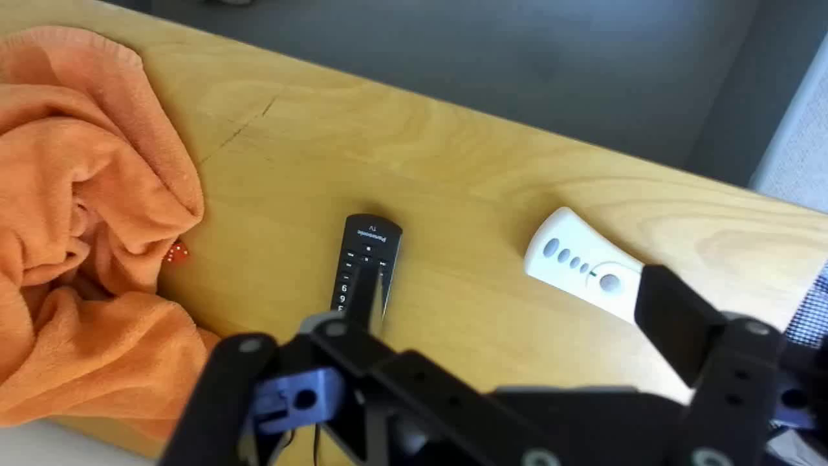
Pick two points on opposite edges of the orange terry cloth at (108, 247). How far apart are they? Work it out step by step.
Physical size ≈ 34.3 cm
Edges: (108, 40), (108, 416)
Size in the image = 416 − 40 = 376 px
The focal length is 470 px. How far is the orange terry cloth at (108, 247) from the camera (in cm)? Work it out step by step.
Depth = focal length × physical size / size in the image = 470 × 34.3 / 376 = 42.9 cm
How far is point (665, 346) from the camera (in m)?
0.141
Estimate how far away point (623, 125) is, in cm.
98.2
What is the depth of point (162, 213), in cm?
42.9
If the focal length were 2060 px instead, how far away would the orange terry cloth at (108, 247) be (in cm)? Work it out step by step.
Depth = focal length × physical size / size in the image = 2060 × 34.3 / 376 = 187.9 cm
